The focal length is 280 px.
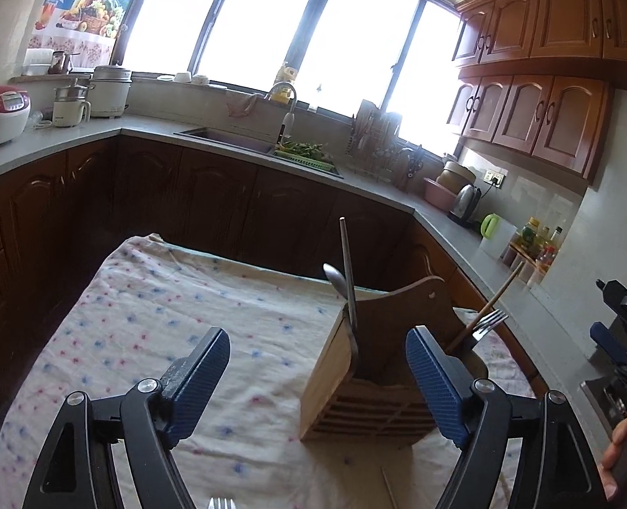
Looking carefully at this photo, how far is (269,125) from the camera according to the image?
1.50m

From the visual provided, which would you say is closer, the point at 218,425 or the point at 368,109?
the point at 218,425

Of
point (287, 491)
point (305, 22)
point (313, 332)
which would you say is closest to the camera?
point (287, 491)

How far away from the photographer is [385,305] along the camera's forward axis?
0.23 metres

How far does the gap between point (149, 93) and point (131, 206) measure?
84.9cm

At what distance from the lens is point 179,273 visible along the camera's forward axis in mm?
399

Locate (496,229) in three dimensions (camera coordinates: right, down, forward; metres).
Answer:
(0.739, -0.103, 0.951)

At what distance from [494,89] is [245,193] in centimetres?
141.3

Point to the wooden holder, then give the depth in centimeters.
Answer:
(369,388), 19.3 centimeters

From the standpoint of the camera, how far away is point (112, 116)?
3.655 ft

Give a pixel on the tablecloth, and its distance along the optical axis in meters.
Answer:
(147,321), 0.298 meters

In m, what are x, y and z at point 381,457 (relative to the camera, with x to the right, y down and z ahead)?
(0.074, 0.222, 0.241)

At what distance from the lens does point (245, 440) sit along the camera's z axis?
0.22 metres

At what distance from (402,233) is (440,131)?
1.02 m

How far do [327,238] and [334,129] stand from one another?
71.3 centimetres

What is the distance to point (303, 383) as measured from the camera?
30.6cm

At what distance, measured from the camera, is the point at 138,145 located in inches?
39.69

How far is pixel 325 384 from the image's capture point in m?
0.22

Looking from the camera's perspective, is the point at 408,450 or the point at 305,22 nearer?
the point at 408,450
